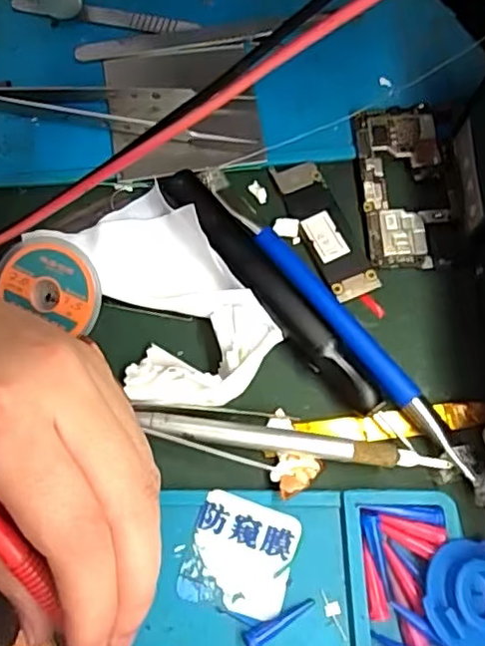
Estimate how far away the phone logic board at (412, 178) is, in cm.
26.5
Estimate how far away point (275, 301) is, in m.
0.24
